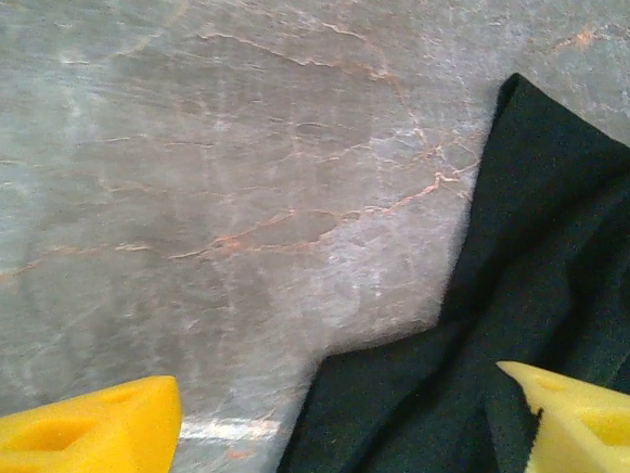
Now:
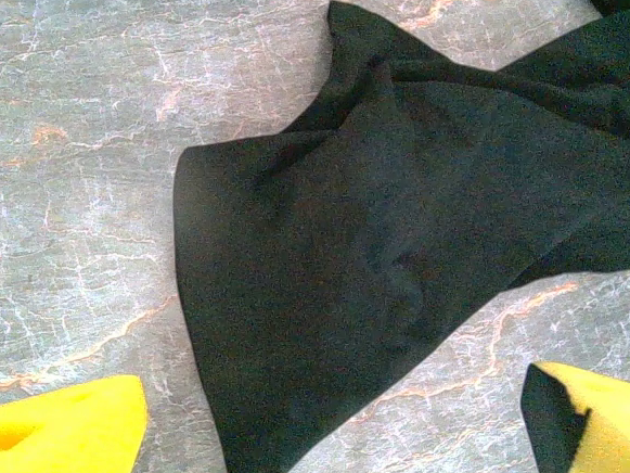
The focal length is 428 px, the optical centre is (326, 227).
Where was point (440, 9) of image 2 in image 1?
out of view
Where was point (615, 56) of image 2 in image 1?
out of view
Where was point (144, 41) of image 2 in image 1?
out of view
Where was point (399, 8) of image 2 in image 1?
out of view
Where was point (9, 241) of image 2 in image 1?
out of view
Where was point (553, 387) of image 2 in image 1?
on the gripper
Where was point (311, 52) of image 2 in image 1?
out of view
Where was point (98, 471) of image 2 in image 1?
on the gripper
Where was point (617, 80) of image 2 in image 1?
out of view
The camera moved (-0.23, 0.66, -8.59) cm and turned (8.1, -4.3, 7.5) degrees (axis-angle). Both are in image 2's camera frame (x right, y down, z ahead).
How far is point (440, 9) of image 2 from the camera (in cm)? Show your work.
In image 1: out of view, so can't triangulate
Depth: about 36.7 cm
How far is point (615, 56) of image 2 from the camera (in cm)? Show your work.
In image 1: out of view, so can't triangulate
Depth: about 38.1 cm
